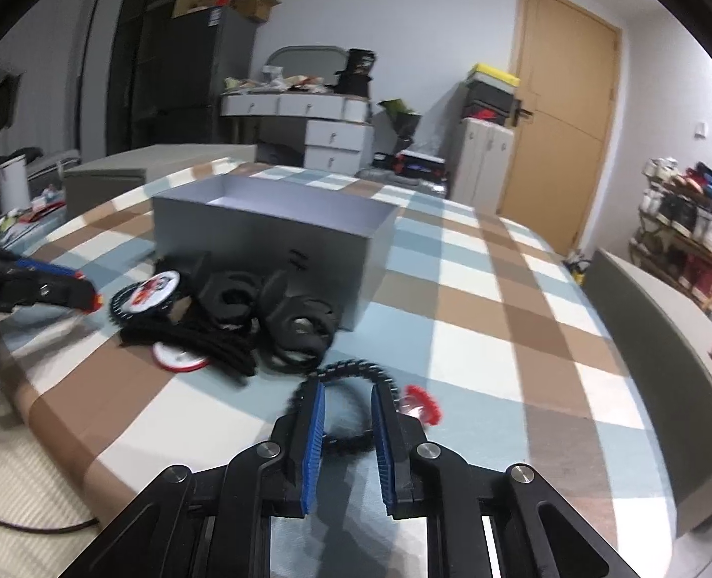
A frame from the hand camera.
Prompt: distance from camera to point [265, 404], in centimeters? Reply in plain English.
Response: From where the picture was taken, point [265, 404] is about 13.9 cm away.

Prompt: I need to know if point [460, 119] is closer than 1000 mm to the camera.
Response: no

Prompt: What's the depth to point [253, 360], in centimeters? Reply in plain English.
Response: The estimated depth of point [253, 360] from the camera is 14.0 cm.

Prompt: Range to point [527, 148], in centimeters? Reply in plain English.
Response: Point [527, 148] sits 182.0 cm from the camera.

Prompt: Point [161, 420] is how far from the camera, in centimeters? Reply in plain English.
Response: Relative to the camera, point [161, 420] sits at a depth of 11.6 cm.

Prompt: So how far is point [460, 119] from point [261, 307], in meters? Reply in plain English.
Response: Between point [460, 119] and point [261, 307], the distance is 2.168 m.

